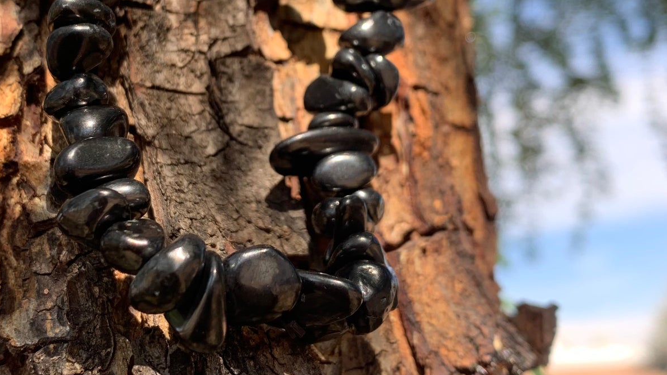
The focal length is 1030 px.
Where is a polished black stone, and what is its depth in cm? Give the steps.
Position in the image: (319, 148)
Edge pixels: (269, 161), (374, 134)
Size in the image = √((374 − 269)² + (161 − 134)²) = 108 px
Real size ≈ 1.6 cm
Depth = focal length × real size / size in the image = 1030 × 1.6 / 108 = 15.3 cm
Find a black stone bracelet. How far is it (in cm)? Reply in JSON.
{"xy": [304, 153], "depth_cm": 14.6}
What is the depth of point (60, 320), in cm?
13.5
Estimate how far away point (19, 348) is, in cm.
13.4
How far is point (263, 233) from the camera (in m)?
0.142
